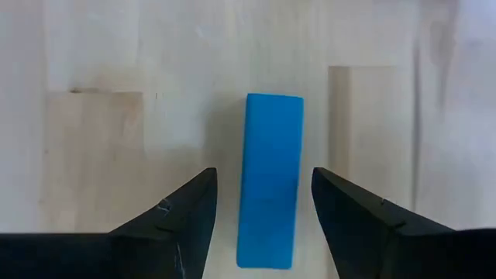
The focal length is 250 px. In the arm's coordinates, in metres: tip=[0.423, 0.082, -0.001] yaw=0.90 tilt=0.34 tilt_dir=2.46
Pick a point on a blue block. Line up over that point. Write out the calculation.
Blue block: at (270, 180)
Going straight down, the gripper lands at: (270, 180)
Error right in the image ~ -0.001 m
Error up in the image ~ 0.001 m
Image right, in the arm's axes = (cos(yaw), sin(yaw)) = (cos(0.90), sin(0.90)) = (0.622, 0.783)
Image up, in the arm's axes = (-sin(yaw), cos(yaw)) = (-0.783, 0.622)
Move = error right * image right + error up * image up = -0.001 * (0.622, 0.783) + 0.001 * (-0.783, 0.622) = (-0.001, 0.000) m
New position = tip + move = (0.423, 0.082) + (-0.001, 0.000) = (0.422, 0.082) m
Distance to move = sqrt((-0.001)**2 + 0.000**2) = 0.001 m
Lined up already (within 0.02 m)? 0.001 < 0.02, so yes
